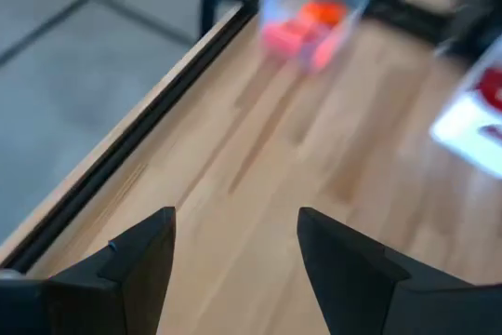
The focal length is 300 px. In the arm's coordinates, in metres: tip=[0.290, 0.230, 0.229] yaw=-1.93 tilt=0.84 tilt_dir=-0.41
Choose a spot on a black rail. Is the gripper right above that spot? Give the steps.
Black rail: pixel (129, 150)
Spot straight below the gripper: (213, 294)
Gap right in the picture ≈ -0.111 m
Gap up in the picture ≈ 0.175 m
Picture right, in the arm's axes = (cos(yaw), sin(yaw)) = (cos(-1.93), sin(-1.93)) = (-0.352, -0.936)
Picture up, in the arm's axes = (-sin(yaw), cos(yaw)) = (0.936, -0.352)
Move = gap right * picture right + gap up * picture up = -0.111 * (-0.352, -0.936) + 0.175 * (0.936, -0.352) = (0.203, 0.042) m
Goal = tip + move = (0.290, 0.230) + (0.203, 0.042) = (0.493, 0.272) m
Length of the move = sqrt(0.203^2 + 0.042^2) = 0.207 m
Lined up (within 0.02 m)? 0.207 >= 0.02, so no
